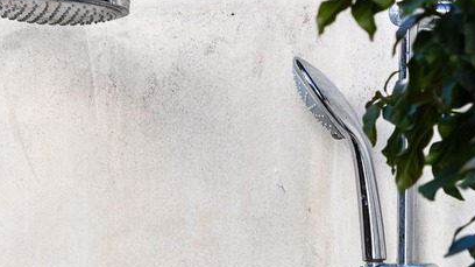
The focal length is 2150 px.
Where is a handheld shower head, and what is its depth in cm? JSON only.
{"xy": [359, 143], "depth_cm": 249.4}
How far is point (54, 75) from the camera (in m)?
2.636
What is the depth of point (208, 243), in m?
2.614
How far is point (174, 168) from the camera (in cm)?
261.8
